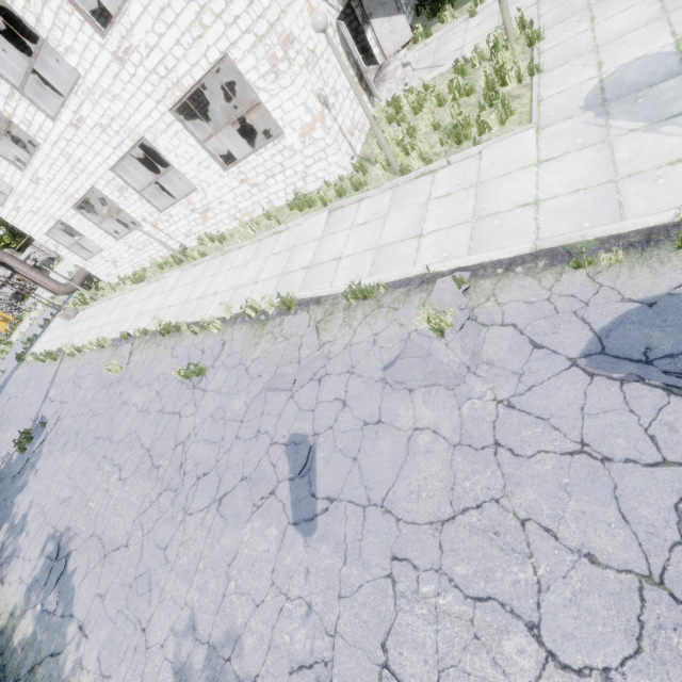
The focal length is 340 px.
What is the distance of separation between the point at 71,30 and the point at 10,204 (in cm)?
1196

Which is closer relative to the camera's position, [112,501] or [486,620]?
[486,620]

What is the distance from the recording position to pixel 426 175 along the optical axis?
25.3 ft

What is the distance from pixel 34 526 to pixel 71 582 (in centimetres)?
370

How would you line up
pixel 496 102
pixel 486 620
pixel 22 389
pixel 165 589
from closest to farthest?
pixel 486 620 < pixel 165 589 < pixel 496 102 < pixel 22 389

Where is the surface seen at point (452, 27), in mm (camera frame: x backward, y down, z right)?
(-11523, -10605, 3763)

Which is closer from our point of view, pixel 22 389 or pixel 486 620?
pixel 486 620

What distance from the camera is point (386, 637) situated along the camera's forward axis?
355 cm

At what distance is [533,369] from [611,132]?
4.31 meters

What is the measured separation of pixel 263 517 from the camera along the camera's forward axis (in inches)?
206

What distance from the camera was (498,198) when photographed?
603cm

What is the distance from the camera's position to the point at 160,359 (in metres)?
10.7

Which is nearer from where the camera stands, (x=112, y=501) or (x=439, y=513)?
(x=439, y=513)

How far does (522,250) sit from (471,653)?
4864mm

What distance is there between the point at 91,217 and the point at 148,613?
1688 centimetres

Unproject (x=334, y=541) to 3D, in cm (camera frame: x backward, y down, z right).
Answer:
(-441, 260, -9)

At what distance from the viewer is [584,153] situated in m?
5.47

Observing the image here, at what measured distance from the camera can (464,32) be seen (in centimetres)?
1084

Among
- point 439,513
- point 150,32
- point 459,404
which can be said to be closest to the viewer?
point 439,513

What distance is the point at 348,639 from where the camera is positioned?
3697 mm

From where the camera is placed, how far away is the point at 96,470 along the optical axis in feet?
30.1

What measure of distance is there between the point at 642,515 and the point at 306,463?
3910 millimetres

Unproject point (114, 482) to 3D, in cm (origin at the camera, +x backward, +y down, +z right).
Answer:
(-830, 344, -551)
